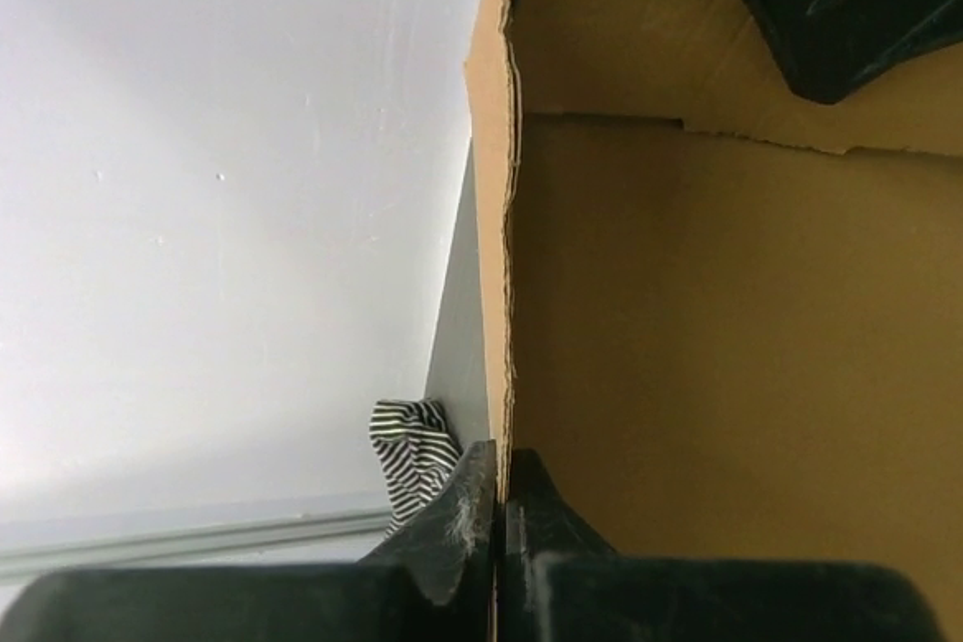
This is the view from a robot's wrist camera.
how far is the box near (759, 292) in front of gripper along the direction its pointing
(in m)
0.058 m
Left or right of the claw is the box?
Right
